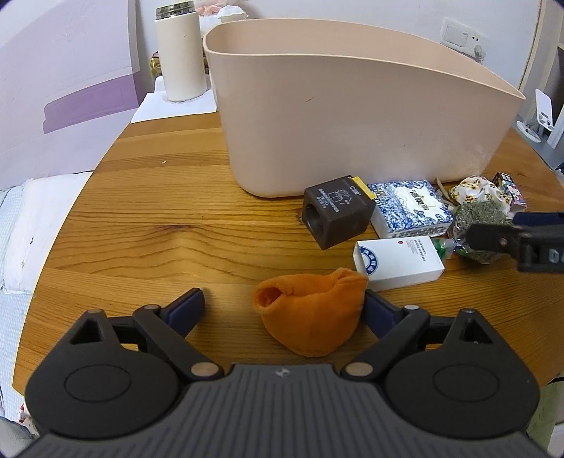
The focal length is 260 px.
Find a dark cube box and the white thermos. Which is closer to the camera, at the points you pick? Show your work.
Dark cube box: pixel (335, 211), depth: about 16.3 cm
White thermos: pixel (181, 53), depth: about 28.1 cm
Comparison: 16.3 < 28.1
Answer: dark cube box
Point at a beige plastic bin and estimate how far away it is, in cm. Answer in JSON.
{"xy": [353, 116], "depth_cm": 14.4}
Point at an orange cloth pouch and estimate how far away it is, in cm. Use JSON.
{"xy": [312, 314], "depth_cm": 12.8}
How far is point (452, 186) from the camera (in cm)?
22.8
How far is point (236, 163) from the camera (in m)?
0.182
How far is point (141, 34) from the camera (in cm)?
46.3
